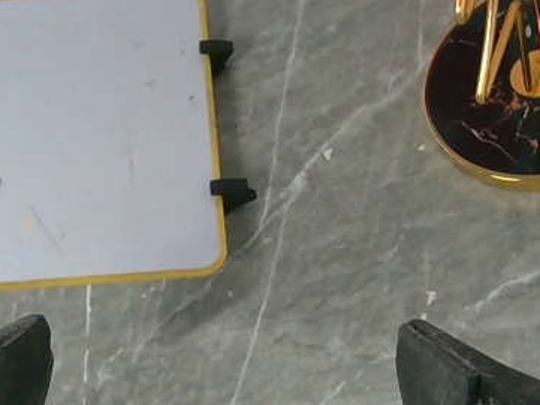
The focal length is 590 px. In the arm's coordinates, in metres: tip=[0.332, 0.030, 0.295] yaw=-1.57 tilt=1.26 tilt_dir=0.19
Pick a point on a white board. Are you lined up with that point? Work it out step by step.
White board: at (93, 165)
Going straight down, the gripper lands at: (462, 402)
Gap right in the picture ≈ -0.262 m
Gap up in the picture ≈ 0.200 m
Picture right, in the arm's axes = (cos(yaw), sin(yaw)) = (cos(-1.57), sin(-1.57)) = (0.001, -1.000)
Picture up, in the arm's axes = (-sin(yaw), cos(yaw)) = (1.000, 0.001)
Move = gap right × picture right + gap up × picture up = -0.262 × (0.001, -1.000) + 0.200 × (1.000, 0.001) = (0.200, 0.262) m
Goal = tip + move = (0.332, 0.030) + (0.200, 0.262) = (0.532, 0.292) m
Distance to move = √(0.200² + 0.262²) = 0.330 m
Lined up (within 0.02 m)? 0.330 ≥ 0.02, so no
